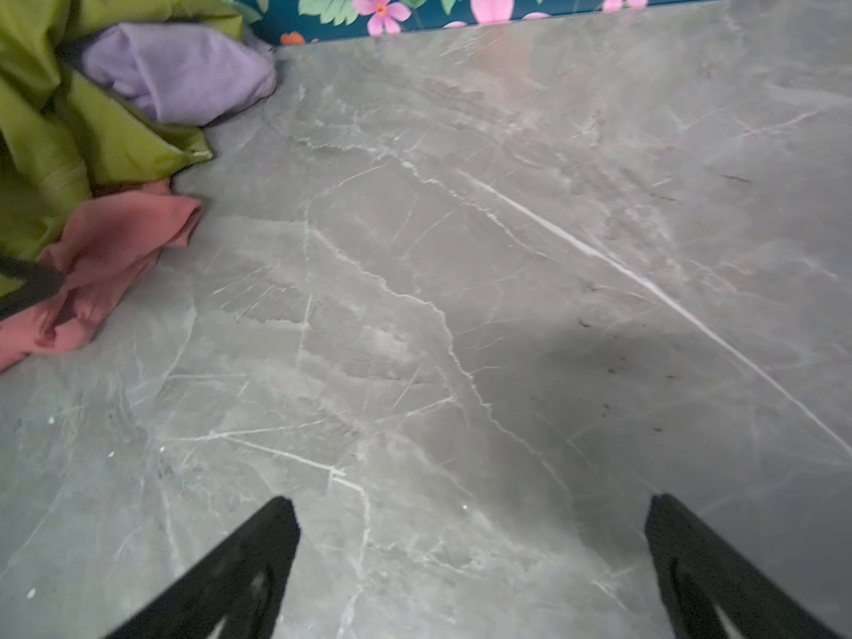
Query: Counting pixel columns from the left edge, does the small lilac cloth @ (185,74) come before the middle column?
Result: Yes
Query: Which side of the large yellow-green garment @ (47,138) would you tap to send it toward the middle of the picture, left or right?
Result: Left
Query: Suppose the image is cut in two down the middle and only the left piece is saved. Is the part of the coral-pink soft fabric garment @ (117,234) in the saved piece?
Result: Yes
